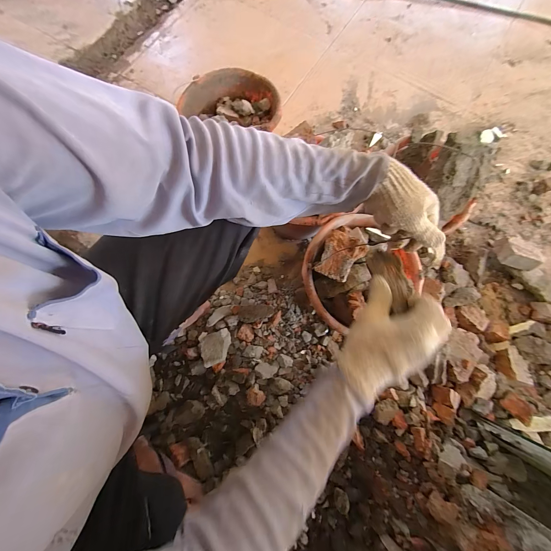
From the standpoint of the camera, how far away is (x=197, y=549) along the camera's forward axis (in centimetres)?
21.7

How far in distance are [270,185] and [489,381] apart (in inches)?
24.90

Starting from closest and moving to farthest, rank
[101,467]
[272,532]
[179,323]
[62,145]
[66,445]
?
1. [62,145]
2. [66,445]
3. [272,532]
4. [101,467]
5. [179,323]

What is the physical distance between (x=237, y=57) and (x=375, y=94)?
467mm

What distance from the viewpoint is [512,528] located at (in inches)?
16.05

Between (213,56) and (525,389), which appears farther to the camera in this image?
(213,56)

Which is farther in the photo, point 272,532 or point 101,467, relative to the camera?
point 101,467

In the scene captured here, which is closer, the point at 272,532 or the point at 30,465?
the point at 30,465

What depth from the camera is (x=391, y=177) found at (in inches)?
11.40

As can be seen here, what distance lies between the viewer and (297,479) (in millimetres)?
249

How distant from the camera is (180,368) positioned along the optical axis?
60.9cm

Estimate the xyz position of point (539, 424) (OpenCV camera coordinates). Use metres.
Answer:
(0.576, 0.325, 0.560)

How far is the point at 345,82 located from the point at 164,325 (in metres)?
0.914

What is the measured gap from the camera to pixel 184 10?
0.901m

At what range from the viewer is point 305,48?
0.879 meters

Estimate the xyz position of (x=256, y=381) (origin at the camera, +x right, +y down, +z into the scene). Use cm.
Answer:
(-4.3, 23.8, 57.5)

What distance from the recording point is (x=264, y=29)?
0.879 meters

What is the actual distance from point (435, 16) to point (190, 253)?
1.250 metres

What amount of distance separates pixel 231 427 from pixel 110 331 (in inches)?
16.51

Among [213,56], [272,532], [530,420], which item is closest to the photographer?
[272,532]

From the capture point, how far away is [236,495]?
0.821ft

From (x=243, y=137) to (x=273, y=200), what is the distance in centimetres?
7.2

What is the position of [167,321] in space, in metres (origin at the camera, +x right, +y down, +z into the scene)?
(-0.162, 0.071, 0.389)
